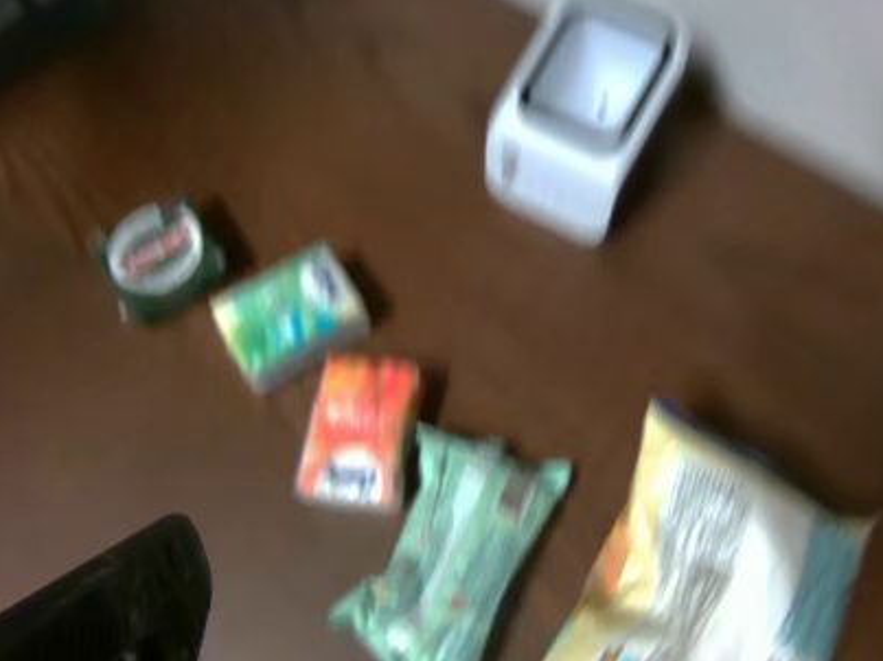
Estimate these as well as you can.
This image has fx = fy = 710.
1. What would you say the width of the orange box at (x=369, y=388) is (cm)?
About 5.3 cm.
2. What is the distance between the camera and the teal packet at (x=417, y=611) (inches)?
About 12.8 in.
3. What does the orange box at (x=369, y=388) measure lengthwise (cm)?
About 7.5 cm.
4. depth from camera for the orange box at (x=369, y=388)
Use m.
About 0.372 m.
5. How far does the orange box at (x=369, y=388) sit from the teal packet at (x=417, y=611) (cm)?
About 11.3 cm.
